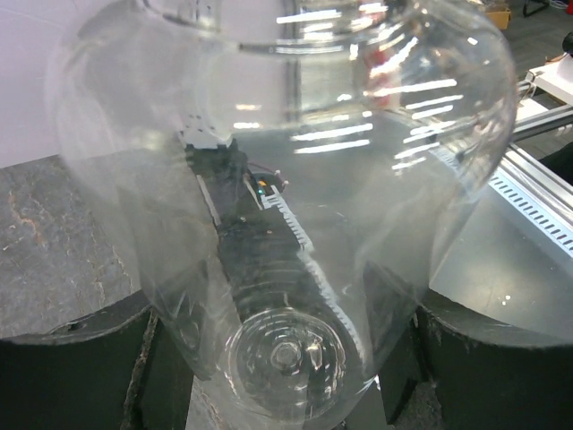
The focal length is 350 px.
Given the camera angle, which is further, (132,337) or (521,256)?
(521,256)

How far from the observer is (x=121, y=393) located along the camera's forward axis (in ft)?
0.22

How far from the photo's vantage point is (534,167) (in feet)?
2.11

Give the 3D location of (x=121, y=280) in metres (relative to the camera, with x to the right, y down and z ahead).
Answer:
(-0.250, 0.094, 0.513)

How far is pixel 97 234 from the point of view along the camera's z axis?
22.61 inches

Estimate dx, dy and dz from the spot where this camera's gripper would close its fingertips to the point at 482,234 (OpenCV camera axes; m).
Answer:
(0.298, 0.009, 0.393)

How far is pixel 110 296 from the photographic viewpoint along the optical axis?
0.50 meters

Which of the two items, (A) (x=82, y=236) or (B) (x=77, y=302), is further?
(A) (x=82, y=236)

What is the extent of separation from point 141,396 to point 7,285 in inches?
23.17

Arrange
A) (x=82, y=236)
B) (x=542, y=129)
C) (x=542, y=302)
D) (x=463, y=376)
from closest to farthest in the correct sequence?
(x=463, y=376) < (x=542, y=302) < (x=82, y=236) < (x=542, y=129)

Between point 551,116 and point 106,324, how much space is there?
896 millimetres

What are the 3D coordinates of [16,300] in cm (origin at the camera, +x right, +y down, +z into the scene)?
(-39.4, 12.0, 49.7)

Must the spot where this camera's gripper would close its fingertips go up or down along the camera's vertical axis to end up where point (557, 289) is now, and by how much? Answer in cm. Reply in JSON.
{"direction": "down", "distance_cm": 8.1}

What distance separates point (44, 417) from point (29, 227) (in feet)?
2.21

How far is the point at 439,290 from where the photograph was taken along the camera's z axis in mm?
479

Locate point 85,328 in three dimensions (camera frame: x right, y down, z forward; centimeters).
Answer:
(-4.4, 2.4, 7.4)

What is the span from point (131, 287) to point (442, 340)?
1.685 ft

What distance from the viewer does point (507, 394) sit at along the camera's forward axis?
5.5 centimetres

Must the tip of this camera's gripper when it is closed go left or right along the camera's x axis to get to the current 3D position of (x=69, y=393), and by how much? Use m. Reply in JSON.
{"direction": "left", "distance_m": 0.034}

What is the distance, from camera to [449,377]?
6.8 cm

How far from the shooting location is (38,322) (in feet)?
1.55

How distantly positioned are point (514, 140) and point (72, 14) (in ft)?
2.81

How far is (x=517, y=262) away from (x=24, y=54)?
887mm

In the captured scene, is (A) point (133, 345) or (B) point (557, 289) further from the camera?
(B) point (557, 289)

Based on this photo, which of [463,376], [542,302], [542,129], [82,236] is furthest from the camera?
[542,129]

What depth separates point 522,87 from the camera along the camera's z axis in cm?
76.4

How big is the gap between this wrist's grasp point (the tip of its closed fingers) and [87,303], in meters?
0.46
